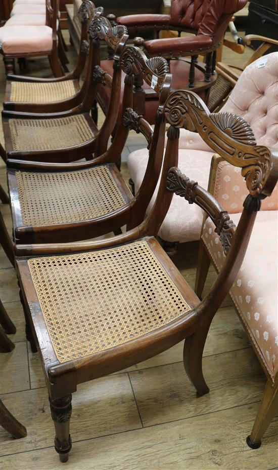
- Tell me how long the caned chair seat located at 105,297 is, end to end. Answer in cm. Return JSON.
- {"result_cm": 46.5}
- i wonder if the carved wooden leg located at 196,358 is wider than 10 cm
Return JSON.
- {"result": false}
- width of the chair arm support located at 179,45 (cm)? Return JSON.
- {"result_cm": 8.5}
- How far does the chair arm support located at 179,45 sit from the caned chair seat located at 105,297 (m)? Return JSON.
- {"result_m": 1.634}
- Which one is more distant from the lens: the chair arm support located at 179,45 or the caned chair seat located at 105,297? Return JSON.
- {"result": "chair arm support"}
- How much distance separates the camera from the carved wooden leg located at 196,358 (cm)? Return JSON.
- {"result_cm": 200.6}
